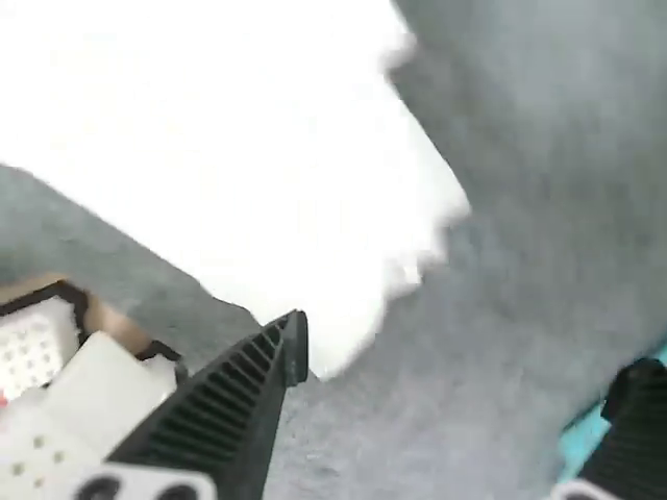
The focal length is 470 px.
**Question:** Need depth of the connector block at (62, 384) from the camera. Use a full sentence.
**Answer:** The distance between the camera and the connector block at (62, 384) comes out to 196 mm.

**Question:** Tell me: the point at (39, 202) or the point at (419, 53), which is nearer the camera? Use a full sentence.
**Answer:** Between the point at (39, 202) and the point at (419, 53), the one that comes first in depth is the point at (419, 53).

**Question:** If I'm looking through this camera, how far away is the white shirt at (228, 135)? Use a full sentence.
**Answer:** The range from the camera to the white shirt at (228, 135) is 186 mm.

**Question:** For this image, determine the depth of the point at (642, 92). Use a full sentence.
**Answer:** Judging by eye, the point at (642, 92) is 169 mm from the camera.

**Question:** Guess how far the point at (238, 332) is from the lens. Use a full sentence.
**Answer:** The point at (238, 332) appears at a camera distance of 228 mm.

